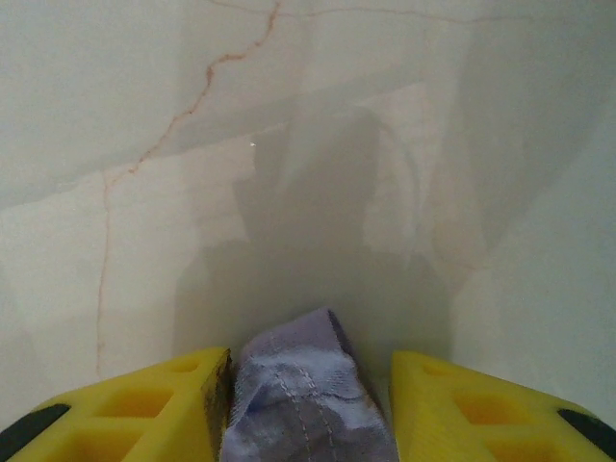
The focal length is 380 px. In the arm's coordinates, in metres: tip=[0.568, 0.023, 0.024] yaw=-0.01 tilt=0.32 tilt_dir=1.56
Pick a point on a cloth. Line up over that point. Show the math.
Cloth: pixel (302, 403)
Going straight down, the gripper lands at: (311, 366)
Gap right in the image ≈ -0.002 m
Gap up in the image ≈ -0.002 m
Image right, in the arm's axes = (cos(yaw), sin(yaw)) = (cos(-0.01), sin(-0.01)) = (1.000, -0.010)
Image up, in the arm's axes = (-sin(yaw), cos(yaw)) = (0.010, 1.000)
Move = gap right × image right + gap up × image up = -0.002 × (1.000, -0.010) + (-0.002) × (0.010, 1.000) = (-0.002, -0.002) m
Goal = tip + move = (0.568, 0.023) + (-0.002, -0.002) = (0.566, 0.021) m
Length of the move = √((-0.002)² + (-0.002)²) = 0.003 m
Lined up to begin with (within 0.02 m)? 0.003 < 0.02, so yes
